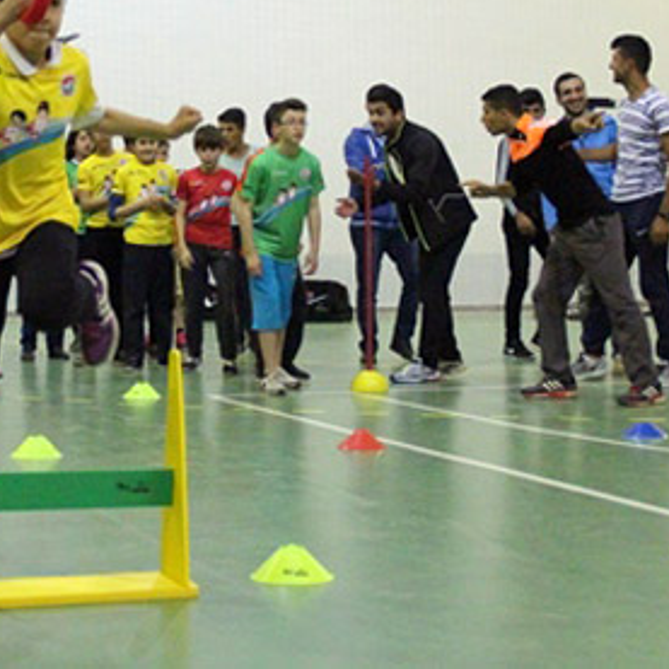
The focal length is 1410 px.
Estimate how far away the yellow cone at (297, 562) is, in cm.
379.3
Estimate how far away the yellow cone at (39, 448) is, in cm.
607.0
